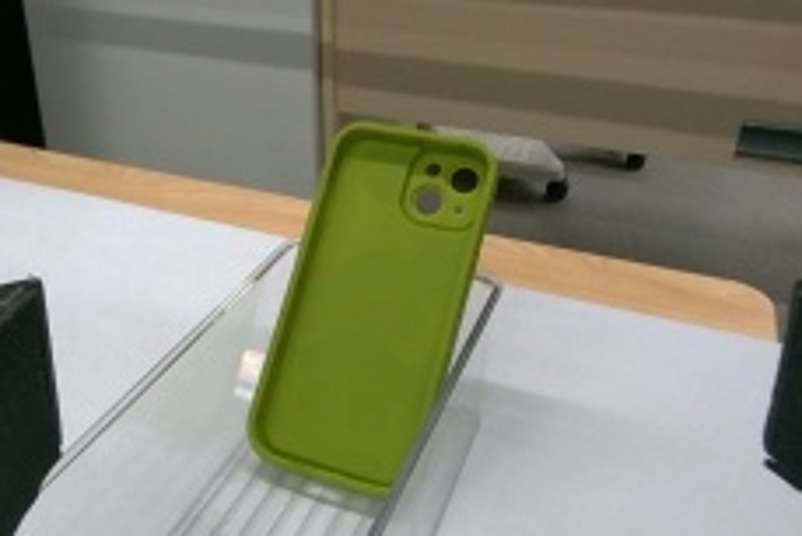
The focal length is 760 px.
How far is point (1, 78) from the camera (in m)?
1.625
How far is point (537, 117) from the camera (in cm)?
145.8
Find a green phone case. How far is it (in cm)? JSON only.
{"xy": [390, 239], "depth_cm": 32.8}
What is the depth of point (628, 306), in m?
0.462
